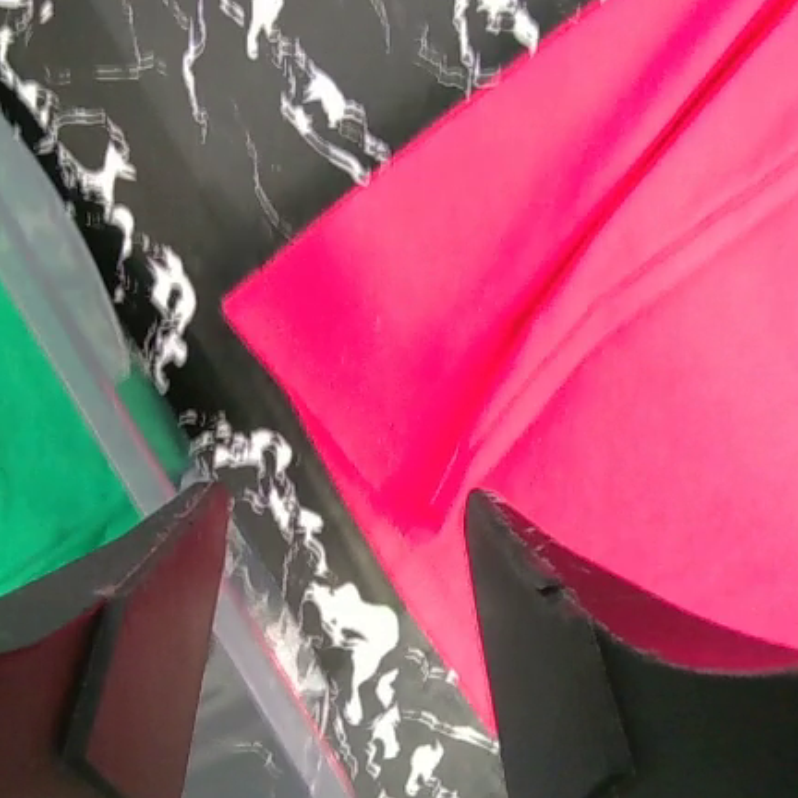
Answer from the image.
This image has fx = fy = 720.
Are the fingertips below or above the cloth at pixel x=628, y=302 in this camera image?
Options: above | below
below

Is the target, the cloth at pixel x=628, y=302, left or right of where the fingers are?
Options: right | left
right

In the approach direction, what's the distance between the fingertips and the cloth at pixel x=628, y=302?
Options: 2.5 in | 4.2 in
4.2 in

